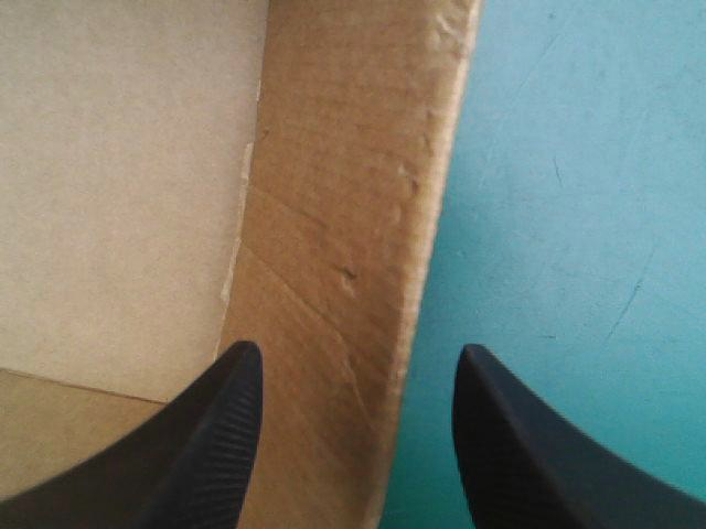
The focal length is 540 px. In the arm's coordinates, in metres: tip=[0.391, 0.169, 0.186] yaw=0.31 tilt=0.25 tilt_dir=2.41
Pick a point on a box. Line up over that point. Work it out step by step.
Box: at (202, 201)
Where the gripper would land: (357, 382)
Offset right in the image ≈ -0.072 m
Offset up in the image ≈ 0.032 m
Image right, in the arm's axes = (cos(yaw), sin(yaw)) = (cos(0.31), sin(0.31)) = (0.952, 0.305)
Image up, in the arm's axes = (-sin(yaw), cos(yaw)) = (-0.305, 0.952)
Move = offset right × image right + offset up × image up = -0.072 × (0.952, 0.305) + 0.032 × (-0.305, 0.952) = (-0.078, 0.009) m
Target = tip + move = (0.391, 0.169) + (-0.078, 0.009) = (0.313, 0.178) m
Distance to move = √((-0.078)² + 0.009²) = 0.079 m
Lined up to begin with (within 0.02 m)? 0.079 ≥ 0.02, so no
